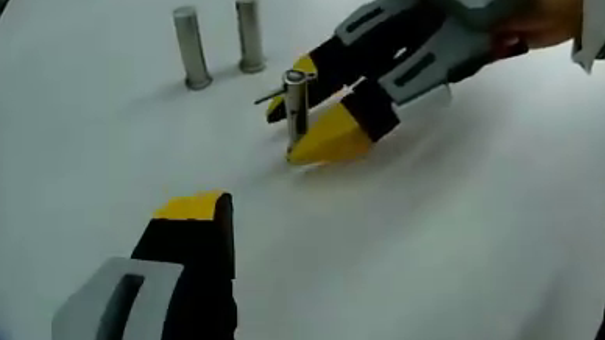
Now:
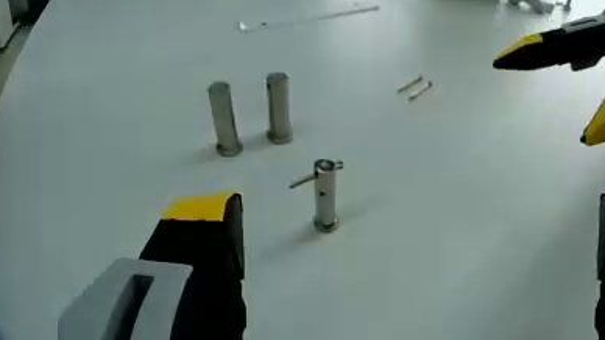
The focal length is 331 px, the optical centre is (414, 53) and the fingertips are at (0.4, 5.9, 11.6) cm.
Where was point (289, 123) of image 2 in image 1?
[261, 51]
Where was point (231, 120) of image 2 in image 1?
[199, 53]
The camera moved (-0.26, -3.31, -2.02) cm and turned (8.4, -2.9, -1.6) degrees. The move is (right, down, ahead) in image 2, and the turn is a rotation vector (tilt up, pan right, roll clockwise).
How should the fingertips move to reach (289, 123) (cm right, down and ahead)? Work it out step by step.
In image 1: (261, 51)
Lens distortion: too large to triangulate
Estimated depth: about 28.3 cm
Right of the camera: about -11.5 cm
Down from the camera: about 6.5 cm
Offset = (right, down, depth) - fingertips = (-11.5, 6.5, 28.3) - (0.4, 5.9, 11.6) = (-11.9, 0.6, 16.7) cm
Between the fingers? no
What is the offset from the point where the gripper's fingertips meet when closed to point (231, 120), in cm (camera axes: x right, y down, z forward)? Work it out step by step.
In image 1: (199, 53)
Lens distortion: too large to triangulate
Estimated depth: about 24.2 cm
Right of the camera: about -15.4 cm
Down from the camera: about 5.6 cm
Offset = (right, down, depth) - fingertips = (-15.4, 5.6, 24.2) - (0.4, 5.9, 11.6) = (-15.8, -0.3, 12.6) cm
Between the fingers? no
